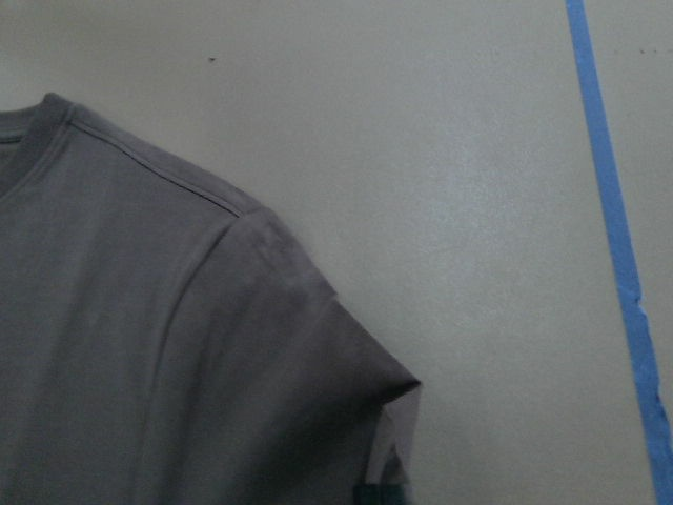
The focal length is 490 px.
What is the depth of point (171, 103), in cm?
28.4
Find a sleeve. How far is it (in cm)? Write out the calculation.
Position in the image: (281, 405)
Edges: (163, 351), (410, 373)
Apparent size = sqrt((410 - 163)^2 + (373 - 351)^2) = 248 px
Physical size: about 11.0 cm
Depth = focal length * physical size / apparent size = 490 * 11.0 / 248 = 21.7 cm
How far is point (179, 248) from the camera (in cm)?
24.0
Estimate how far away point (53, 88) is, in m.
0.30
